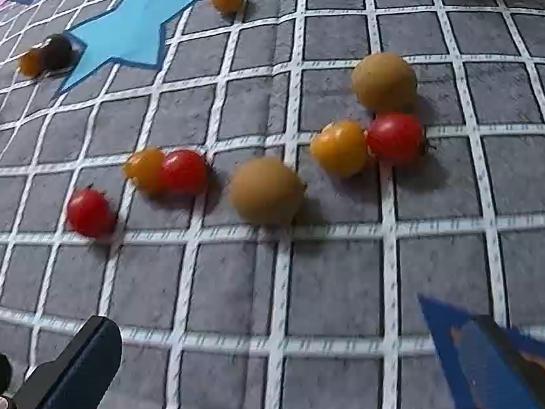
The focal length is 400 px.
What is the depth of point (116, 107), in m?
0.207
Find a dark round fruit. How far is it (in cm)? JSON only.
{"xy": [56, 52], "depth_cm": 23.5}
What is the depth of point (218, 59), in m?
0.206
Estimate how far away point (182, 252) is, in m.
0.158
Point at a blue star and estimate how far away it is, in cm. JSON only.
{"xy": [125, 34], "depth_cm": 24.1}
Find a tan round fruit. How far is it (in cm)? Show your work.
Pixel: (267, 193)
Edges: (233, 175), (299, 208)
Size in the image = sqrt((299 - 233)^2 + (208 - 175)^2) = 74 px
Real size: about 2.7 cm
Depth = focal length * real size / size in the image = 400 * 2.7 / 74 = 14.6 cm
